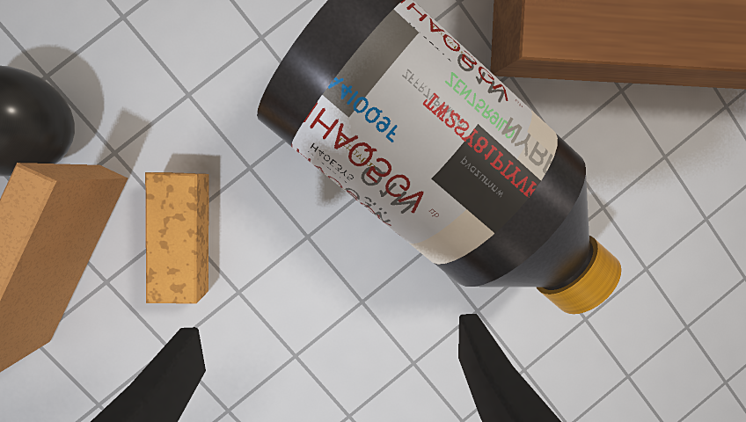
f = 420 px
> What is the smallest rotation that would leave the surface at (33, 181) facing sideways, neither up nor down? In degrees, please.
90
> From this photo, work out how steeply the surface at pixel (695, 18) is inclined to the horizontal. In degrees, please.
0
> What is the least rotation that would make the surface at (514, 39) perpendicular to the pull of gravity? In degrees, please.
90
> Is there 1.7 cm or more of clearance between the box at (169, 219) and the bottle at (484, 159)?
Yes
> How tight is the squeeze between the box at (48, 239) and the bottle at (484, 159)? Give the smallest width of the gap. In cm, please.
6.3
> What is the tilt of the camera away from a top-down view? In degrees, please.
8
